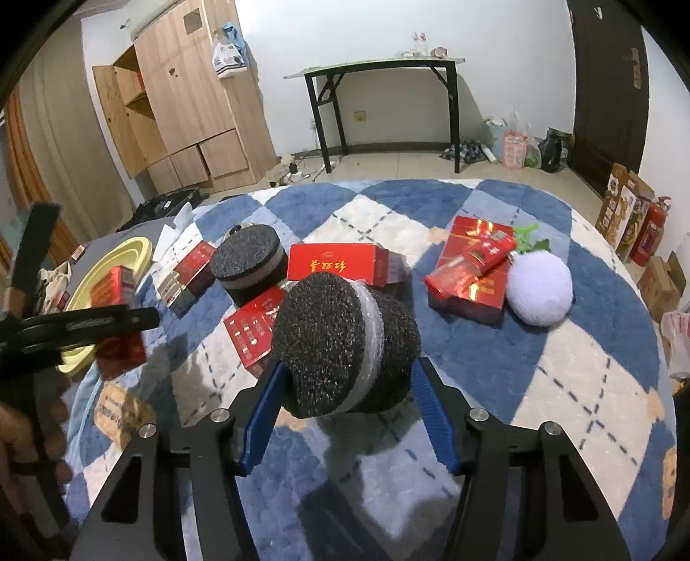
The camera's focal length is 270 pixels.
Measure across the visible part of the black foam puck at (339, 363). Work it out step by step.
Real size ≈ 6.2 cm
Opposite edges: (324, 416), (363, 283)
Size in the image = √((363 - 324)² + (416 - 283)²) = 139 px
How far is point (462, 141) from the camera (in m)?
1.557
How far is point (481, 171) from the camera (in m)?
1.395
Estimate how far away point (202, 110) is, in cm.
132.1
